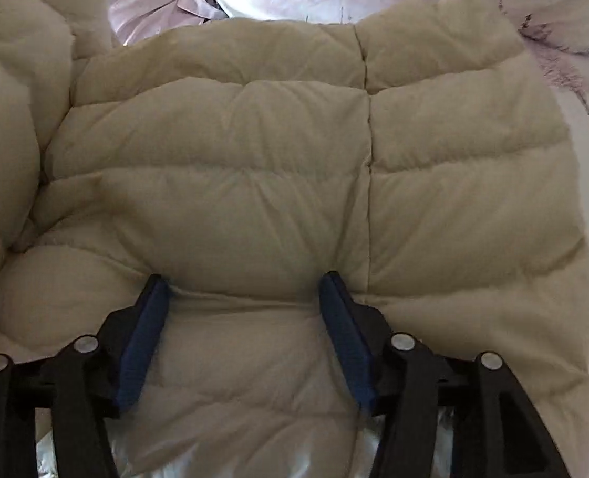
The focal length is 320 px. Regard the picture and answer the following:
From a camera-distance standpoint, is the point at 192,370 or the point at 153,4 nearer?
the point at 192,370

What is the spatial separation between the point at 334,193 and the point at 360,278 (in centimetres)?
3.0

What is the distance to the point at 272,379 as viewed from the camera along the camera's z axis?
89 mm

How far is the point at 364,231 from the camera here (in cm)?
10.8

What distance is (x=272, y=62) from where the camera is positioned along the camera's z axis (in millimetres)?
113

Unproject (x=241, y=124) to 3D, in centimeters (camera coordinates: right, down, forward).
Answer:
(-1.7, -3.8, 10.2)

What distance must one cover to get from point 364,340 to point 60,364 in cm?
7.3

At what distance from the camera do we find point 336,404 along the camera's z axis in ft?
0.281

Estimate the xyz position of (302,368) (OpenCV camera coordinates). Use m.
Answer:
(0.004, 0.039, 0.092)

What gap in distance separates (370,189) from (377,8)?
0.262m

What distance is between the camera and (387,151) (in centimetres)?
10.8

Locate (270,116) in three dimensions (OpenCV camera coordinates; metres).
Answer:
(-0.008, -0.041, 0.104)

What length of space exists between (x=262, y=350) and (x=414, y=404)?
0.051 meters

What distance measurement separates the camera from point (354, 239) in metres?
0.108

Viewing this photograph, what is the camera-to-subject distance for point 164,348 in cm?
9.1

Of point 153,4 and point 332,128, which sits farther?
point 153,4

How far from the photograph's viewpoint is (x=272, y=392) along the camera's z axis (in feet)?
0.282

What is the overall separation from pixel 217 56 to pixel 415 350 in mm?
120

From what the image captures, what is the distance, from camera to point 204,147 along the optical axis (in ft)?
0.329

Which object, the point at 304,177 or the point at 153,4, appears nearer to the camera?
the point at 304,177

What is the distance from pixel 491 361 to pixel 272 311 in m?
0.071
